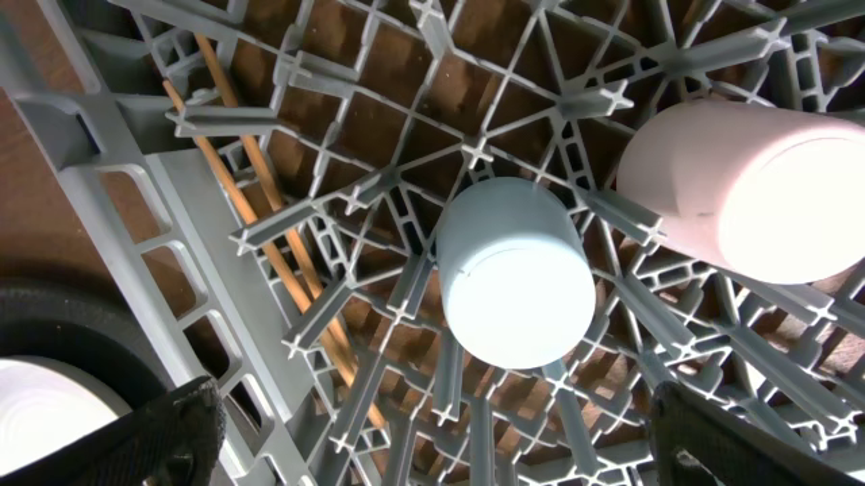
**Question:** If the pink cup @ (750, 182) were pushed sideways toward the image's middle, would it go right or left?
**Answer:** left

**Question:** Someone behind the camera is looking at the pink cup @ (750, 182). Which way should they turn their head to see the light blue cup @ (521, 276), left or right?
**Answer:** left

